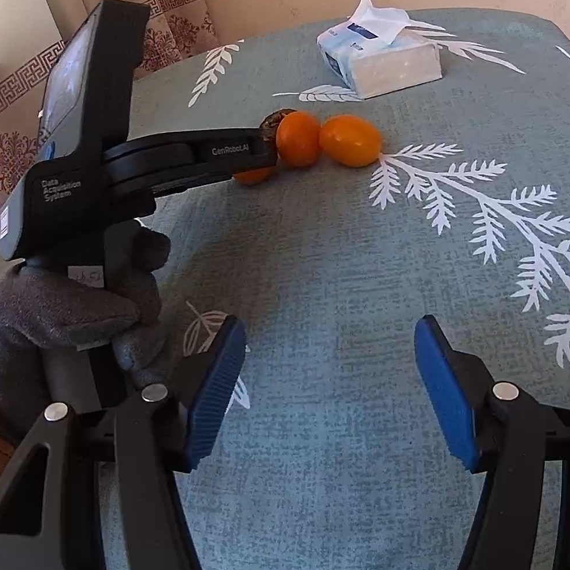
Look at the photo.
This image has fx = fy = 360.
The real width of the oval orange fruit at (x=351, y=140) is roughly four centimetres.
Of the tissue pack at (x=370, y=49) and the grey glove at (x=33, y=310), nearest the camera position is the grey glove.
